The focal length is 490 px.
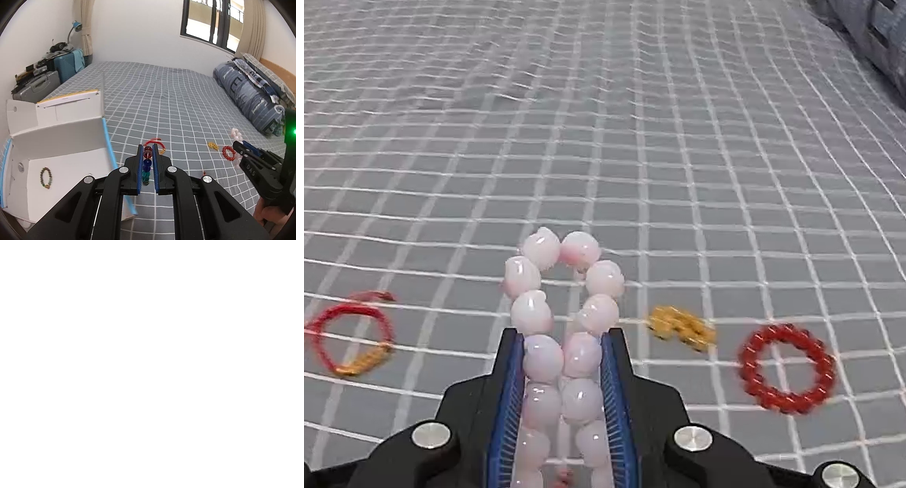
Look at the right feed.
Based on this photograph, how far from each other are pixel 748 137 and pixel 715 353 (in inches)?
13.75

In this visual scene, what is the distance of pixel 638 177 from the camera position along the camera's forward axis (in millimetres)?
497

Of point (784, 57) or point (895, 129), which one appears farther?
point (784, 57)

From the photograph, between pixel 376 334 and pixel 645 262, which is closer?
pixel 376 334

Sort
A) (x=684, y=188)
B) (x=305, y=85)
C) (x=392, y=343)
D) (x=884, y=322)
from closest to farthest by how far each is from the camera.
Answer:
(x=392, y=343), (x=884, y=322), (x=684, y=188), (x=305, y=85)

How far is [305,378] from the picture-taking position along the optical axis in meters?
0.275

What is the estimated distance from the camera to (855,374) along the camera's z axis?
314 mm

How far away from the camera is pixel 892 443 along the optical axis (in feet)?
0.889

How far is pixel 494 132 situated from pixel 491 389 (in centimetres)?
50.0

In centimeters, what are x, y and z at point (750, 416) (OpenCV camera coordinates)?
(9.5, 11.2, 29.1)

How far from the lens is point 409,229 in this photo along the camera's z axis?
0.406 m

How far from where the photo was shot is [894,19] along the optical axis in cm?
65.3

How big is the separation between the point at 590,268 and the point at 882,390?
28.8 cm

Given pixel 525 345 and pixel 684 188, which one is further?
pixel 684 188

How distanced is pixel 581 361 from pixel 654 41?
0.788 m

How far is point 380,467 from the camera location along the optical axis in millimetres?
64

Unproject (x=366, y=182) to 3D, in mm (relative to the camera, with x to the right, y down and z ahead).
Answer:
(-247, -63, 459)

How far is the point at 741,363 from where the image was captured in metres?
0.320

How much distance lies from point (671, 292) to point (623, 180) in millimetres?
160

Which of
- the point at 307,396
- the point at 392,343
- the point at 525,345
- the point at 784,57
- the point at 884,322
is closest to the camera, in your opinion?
the point at 525,345

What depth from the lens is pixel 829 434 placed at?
280mm

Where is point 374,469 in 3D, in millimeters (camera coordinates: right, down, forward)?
(-35, 35, 63)

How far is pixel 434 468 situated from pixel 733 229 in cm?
39.8
